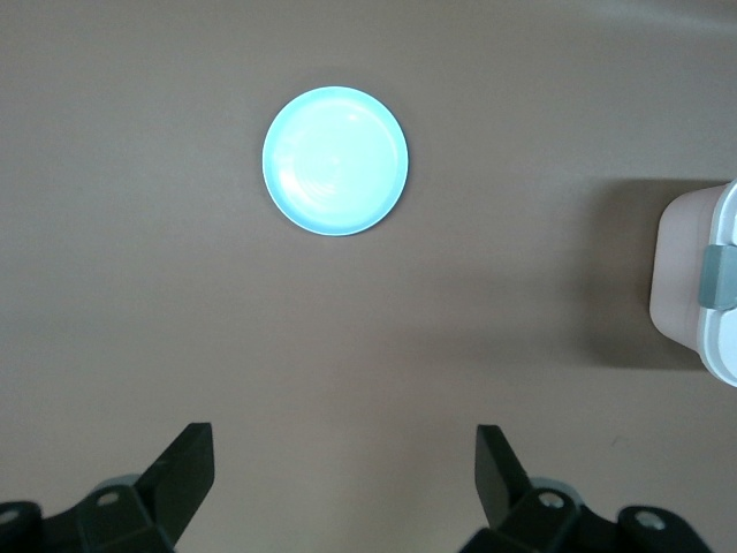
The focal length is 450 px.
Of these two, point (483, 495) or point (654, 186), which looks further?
point (654, 186)

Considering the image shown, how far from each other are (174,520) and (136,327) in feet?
1.83

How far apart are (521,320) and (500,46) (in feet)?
1.17

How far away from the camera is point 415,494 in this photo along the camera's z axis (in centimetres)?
64.3

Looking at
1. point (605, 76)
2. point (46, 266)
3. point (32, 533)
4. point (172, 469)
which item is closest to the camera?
point (32, 533)

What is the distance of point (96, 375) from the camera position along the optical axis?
622 millimetres

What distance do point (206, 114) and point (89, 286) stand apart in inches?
11.15

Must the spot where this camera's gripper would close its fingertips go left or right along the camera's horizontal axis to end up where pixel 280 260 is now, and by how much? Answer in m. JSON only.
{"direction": "left", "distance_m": 0.113}

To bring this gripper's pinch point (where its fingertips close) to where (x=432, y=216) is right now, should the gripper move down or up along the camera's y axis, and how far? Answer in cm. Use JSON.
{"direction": "up", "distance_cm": 14.9}

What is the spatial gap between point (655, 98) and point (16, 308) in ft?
2.95

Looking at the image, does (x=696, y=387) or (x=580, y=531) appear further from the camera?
(x=696, y=387)

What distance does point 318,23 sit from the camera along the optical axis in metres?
0.56

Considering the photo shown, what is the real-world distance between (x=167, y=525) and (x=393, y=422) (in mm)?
529

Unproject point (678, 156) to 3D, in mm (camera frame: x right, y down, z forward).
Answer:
(401, -164, 578)

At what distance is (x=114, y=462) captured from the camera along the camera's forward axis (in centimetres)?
63.9

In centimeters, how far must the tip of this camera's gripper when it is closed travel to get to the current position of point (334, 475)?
52.4

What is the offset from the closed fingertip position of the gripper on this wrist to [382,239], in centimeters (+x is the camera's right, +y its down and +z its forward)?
(2.5, -11.9, 43.0)

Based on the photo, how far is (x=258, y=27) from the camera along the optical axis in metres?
0.56

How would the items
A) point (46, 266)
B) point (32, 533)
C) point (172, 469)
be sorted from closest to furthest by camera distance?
point (32, 533) → point (172, 469) → point (46, 266)

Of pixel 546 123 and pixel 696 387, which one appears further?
pixel 696 387

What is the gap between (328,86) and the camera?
0.55 meters

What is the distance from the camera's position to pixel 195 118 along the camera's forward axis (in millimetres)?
575

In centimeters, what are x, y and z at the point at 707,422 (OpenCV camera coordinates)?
(47.5, 19.9, 62.6)

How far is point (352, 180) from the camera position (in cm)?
57.7

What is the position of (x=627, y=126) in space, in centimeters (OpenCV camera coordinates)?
(33.0, -20.1, 57.3)

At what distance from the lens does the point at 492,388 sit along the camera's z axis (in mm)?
621

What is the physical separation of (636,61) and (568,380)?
0.43 m
